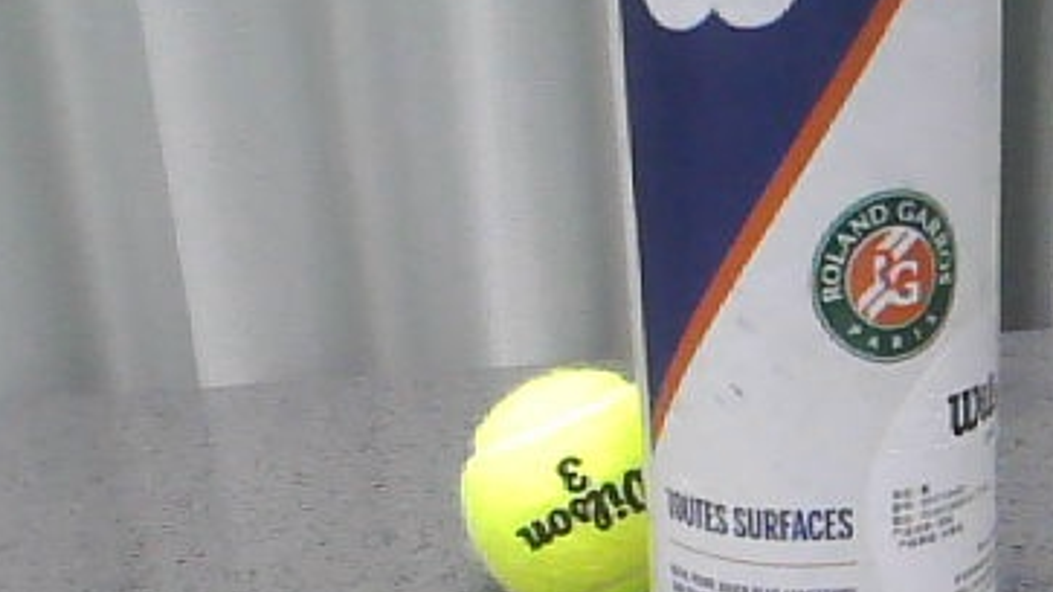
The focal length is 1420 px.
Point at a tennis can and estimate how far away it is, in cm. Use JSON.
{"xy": [813, 288], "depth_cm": 24.9}
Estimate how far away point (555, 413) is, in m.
0.38
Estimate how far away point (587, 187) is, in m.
0.67
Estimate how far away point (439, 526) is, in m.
0.48
